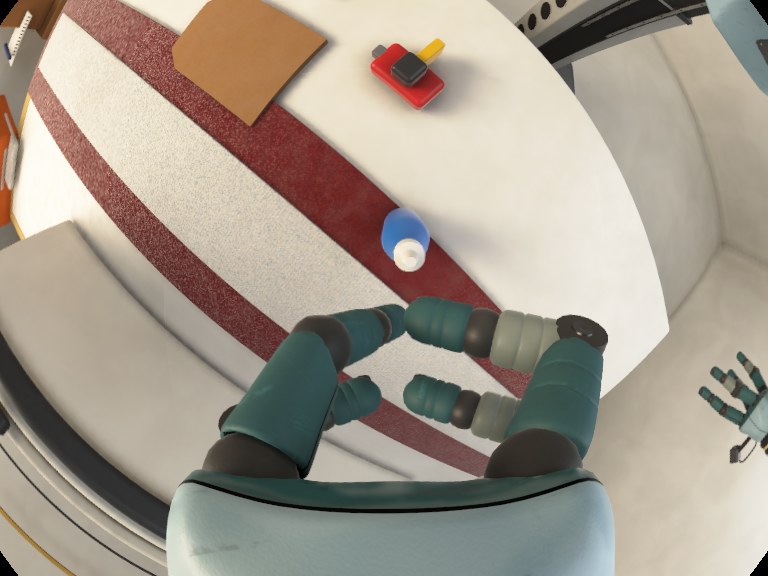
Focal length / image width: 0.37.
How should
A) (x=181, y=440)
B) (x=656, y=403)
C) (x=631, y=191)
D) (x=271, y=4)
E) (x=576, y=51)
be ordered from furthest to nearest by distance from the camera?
(x=656, y=403)
(x=631, y=191)
(x=576, y=51)
(x=181, y=440)
(x=271, y=4)

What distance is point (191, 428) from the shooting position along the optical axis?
0.467 metres

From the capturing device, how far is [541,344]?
0.224 ft

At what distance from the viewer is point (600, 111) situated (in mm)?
926

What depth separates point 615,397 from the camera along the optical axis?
1.533 metres

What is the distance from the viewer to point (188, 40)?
295 mm

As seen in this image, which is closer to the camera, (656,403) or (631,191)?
(631,191)

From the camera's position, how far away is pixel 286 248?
485mm

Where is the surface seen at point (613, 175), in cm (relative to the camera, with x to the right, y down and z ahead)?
(48.2, -23.6, 41.6)

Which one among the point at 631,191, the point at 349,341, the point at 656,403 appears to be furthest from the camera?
the point at 656,403

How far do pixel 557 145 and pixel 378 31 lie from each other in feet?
1.239

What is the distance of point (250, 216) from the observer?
45.9cm

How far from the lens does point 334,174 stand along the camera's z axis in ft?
1.427

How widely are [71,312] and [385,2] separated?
915 mm

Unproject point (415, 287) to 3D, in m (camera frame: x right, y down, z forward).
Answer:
(0.059, -0.001, 0.521)

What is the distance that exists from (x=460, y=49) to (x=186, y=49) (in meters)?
0.519

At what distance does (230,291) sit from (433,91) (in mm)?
532

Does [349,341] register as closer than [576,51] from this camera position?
Yes

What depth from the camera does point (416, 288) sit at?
521mm

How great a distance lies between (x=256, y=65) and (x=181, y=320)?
597 millimetres

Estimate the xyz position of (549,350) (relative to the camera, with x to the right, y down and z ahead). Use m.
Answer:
(0.044, 0.017, 0.064)

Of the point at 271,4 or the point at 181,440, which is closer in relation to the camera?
the point at 271,4

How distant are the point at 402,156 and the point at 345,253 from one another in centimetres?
19.5
